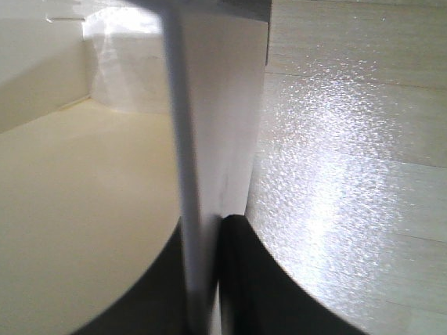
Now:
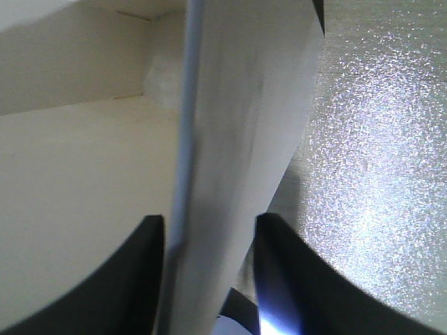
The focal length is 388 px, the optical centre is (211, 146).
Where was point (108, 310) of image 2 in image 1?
on the gripper
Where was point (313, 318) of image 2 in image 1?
on the gripper
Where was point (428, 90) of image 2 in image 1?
[350, 90]
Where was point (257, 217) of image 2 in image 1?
on the gripper
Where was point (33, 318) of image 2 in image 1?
on the gripper
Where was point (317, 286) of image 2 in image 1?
on the gripper
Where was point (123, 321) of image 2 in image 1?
on the gripper
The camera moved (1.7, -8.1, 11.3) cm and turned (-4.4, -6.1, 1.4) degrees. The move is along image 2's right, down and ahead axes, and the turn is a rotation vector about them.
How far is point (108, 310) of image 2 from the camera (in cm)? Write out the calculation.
Same point in image 1: it moves with the camera, so can't triangulate
Estimated depth ≈ 6.9 cm
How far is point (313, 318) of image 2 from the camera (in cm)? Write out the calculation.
Same point in image 1: it moves with the camera, so can't triangulate
Estimated depth ≈ 7.0 cm
